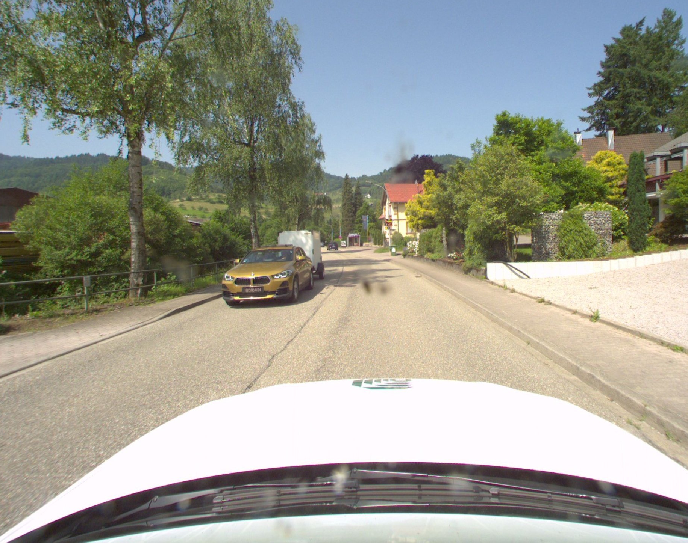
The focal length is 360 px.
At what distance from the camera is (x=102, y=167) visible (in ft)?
81.1

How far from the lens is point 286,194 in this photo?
20791 mm

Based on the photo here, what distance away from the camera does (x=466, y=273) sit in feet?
46.4

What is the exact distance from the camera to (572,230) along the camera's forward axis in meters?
11.9

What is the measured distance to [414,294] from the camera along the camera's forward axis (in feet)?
34.1

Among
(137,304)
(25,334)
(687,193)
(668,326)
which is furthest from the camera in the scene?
(687,193)

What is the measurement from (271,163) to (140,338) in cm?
1599

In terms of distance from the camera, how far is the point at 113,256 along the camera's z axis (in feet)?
66.2

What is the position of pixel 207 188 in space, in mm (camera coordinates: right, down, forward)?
(-7225, -4477, 20050)

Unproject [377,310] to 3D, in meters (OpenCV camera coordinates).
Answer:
(0.79, 0.84, 8.23)

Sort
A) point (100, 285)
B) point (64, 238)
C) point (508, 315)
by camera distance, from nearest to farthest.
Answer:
1. point (508, 315)
2. point (64, 238)
3. point (100, 285)

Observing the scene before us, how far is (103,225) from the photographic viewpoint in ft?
65.7

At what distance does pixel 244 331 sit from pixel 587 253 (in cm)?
1150

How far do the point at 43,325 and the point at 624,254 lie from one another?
1571cm

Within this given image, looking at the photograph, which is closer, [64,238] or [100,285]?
[64,238]

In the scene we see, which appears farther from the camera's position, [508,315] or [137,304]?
[137,304]

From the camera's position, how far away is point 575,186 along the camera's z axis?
18.7 metres

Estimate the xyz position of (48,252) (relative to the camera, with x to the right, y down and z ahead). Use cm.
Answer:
(-1381, -97, 1858)

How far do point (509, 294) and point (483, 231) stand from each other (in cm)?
410

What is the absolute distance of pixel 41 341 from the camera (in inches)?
273

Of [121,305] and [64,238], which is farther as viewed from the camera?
[64,238]

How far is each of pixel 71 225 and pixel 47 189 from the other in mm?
5335

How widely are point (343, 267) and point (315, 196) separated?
1104 inches
